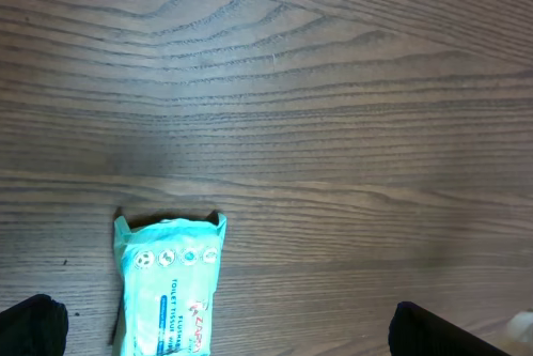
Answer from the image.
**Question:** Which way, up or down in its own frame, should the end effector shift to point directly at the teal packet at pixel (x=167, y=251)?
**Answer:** down

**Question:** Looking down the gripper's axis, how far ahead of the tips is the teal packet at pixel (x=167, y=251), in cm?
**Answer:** 12.0

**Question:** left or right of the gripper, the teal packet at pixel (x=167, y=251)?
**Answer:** left

